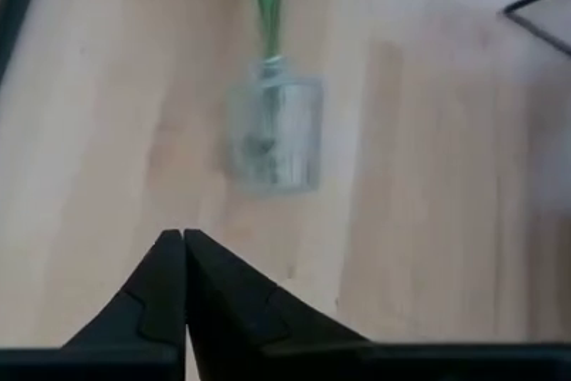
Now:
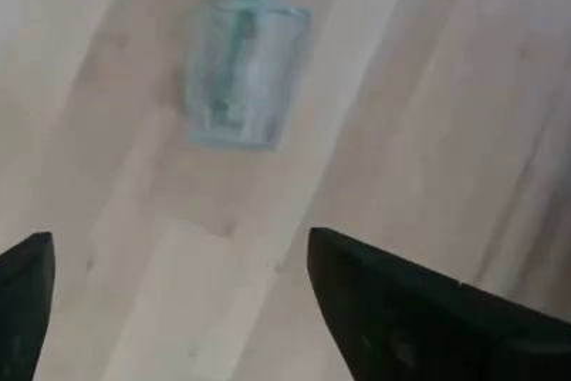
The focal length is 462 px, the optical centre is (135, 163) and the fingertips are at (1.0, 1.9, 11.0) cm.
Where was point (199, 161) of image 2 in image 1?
[257, 210]
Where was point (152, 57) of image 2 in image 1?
[200, 135]
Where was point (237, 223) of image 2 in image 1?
[297, 263]
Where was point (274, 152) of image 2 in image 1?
[313, 194]
